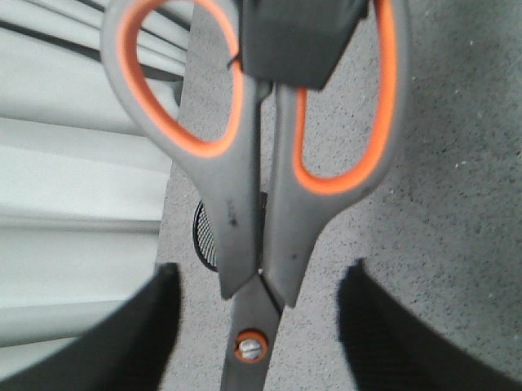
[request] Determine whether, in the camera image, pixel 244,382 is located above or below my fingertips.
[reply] below
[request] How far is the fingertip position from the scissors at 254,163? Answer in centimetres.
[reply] 4.3 centimetres
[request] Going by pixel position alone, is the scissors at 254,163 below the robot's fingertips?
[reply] no
